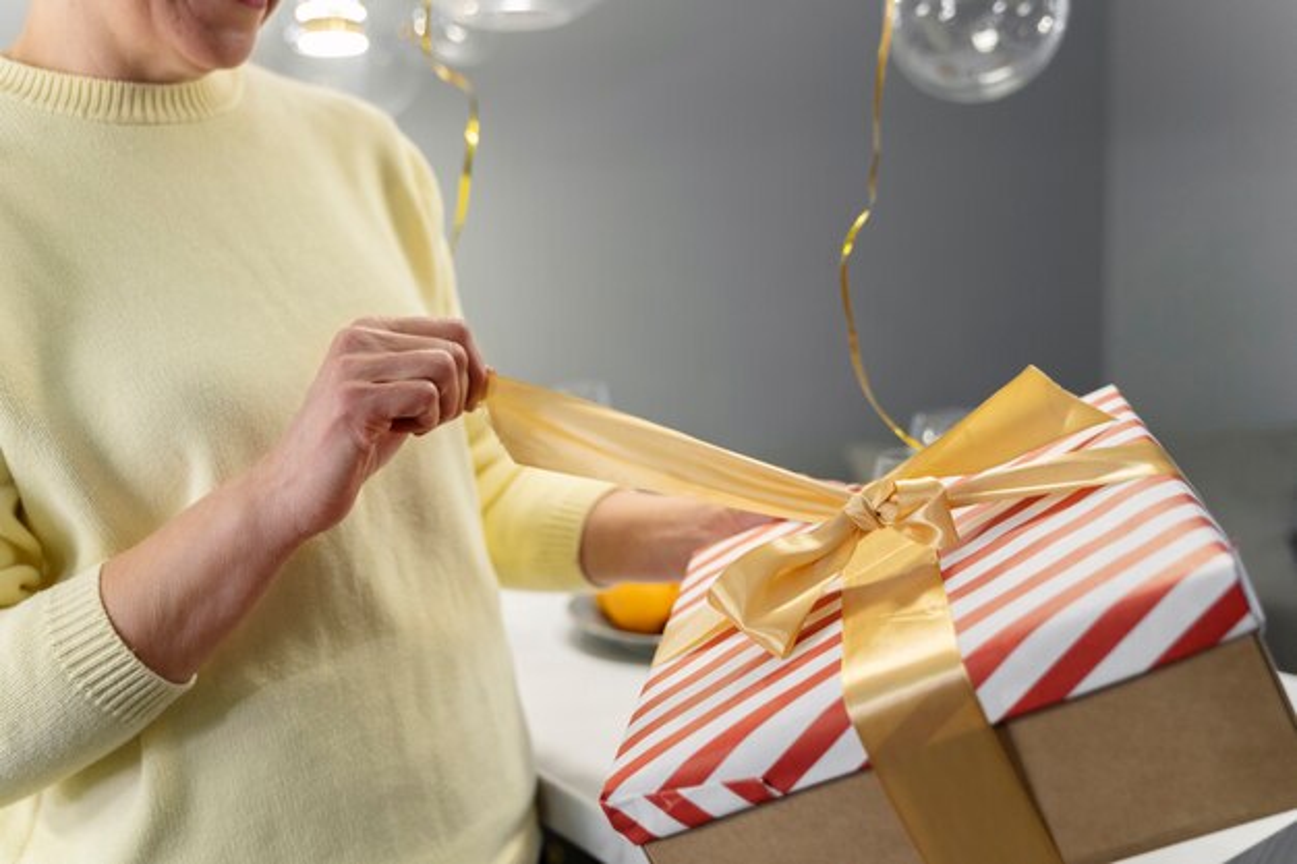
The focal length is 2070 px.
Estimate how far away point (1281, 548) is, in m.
2.191
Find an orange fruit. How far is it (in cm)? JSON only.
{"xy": [639, 606], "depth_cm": 193.2}
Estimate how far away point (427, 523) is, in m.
1.469
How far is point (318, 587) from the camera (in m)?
1.400
